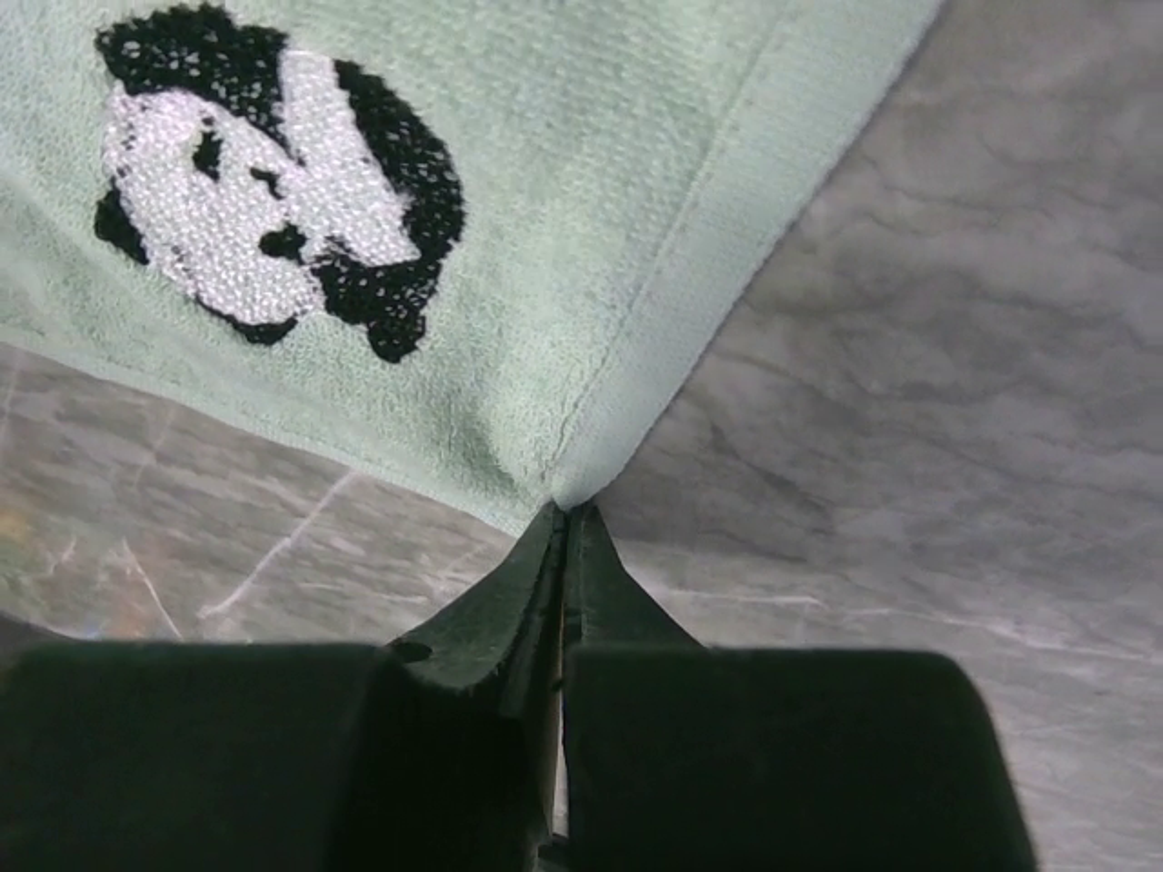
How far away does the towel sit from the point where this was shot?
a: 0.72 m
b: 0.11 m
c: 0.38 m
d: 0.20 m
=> b
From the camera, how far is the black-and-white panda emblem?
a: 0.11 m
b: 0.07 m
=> a
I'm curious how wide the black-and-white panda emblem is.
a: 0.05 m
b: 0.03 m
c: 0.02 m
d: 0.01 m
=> a
